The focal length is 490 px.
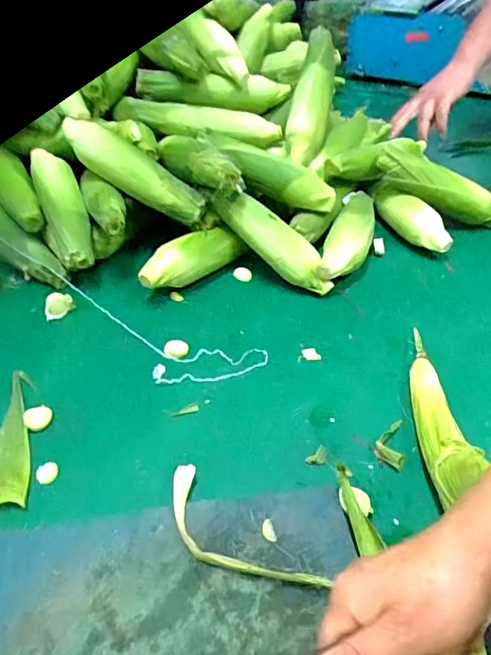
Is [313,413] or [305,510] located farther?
[313,413]

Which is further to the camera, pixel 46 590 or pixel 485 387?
pixel 485 387

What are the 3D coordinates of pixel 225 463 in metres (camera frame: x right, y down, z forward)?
(-0.019, 0.131, 0.473)

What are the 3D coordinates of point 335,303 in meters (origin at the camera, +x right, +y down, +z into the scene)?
(0.120, -0.032, 0.657)

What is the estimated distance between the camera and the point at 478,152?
1.01 m

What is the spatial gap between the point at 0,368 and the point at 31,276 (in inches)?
6.96

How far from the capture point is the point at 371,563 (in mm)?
283

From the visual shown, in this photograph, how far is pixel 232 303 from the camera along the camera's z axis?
25.64 inches

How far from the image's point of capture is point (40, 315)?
0.63 metres

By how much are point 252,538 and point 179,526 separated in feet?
0.20

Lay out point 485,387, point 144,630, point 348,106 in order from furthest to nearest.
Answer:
1. point 348,106
2. point 485,387
3. point 144,630

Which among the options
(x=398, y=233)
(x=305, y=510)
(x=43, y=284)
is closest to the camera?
(x=305, y=510)

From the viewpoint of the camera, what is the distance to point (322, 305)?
65.5 centimetres

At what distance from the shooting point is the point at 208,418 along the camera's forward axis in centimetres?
52.1

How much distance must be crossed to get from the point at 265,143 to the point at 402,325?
36.9cm

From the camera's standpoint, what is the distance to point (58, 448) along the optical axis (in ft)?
1.61

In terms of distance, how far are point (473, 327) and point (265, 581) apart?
1.361ft

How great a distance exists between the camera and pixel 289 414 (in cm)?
52.6

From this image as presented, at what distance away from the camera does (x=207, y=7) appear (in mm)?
754

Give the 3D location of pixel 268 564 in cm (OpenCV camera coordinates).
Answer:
(1.8, 19.0, 39.2)

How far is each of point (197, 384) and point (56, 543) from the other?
8.35 inches

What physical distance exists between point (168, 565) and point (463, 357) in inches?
15.83

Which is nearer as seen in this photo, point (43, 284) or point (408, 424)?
point (408, 424)
